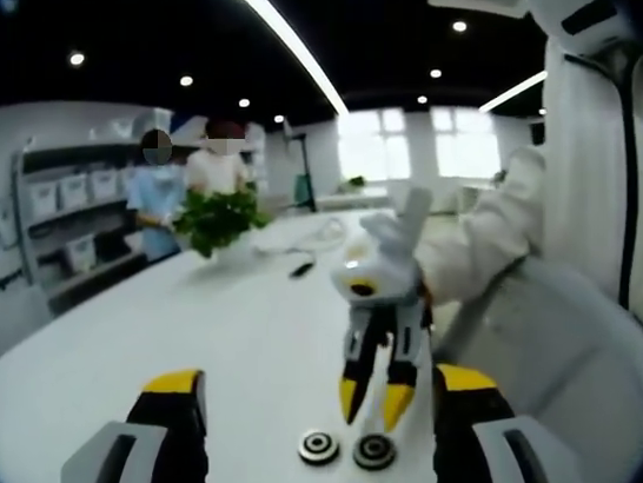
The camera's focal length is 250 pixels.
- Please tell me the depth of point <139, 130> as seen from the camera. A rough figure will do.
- about 197 centimeters
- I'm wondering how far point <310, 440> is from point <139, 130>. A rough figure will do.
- about 297 centimeters
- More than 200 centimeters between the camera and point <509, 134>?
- yes
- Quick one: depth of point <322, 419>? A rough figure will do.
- about 25 centimeters
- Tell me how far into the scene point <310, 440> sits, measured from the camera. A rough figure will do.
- about 20 centimeters
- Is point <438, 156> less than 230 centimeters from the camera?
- no
